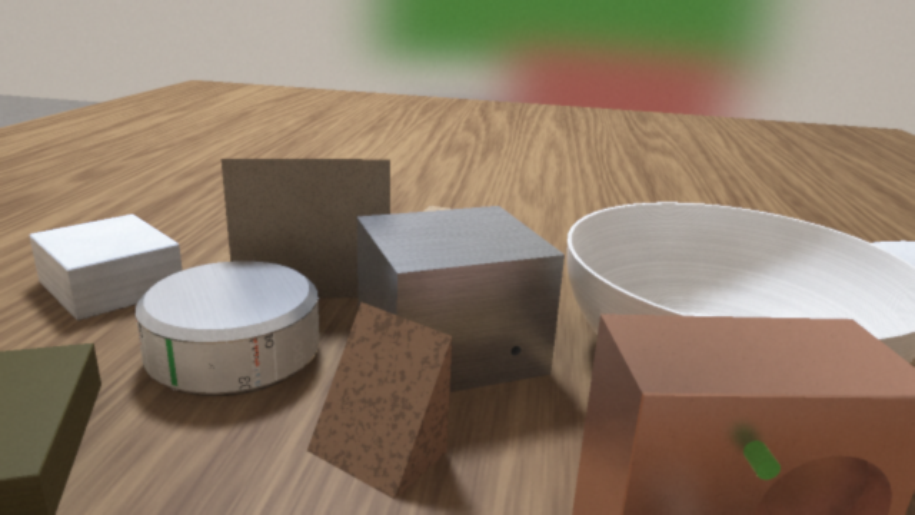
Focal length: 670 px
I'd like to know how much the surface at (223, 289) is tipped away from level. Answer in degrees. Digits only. 0
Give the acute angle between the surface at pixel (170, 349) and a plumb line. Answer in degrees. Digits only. 0
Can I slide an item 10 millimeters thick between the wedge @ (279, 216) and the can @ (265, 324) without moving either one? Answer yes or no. Yes
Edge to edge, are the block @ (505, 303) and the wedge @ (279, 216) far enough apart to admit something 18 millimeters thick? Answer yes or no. Yes
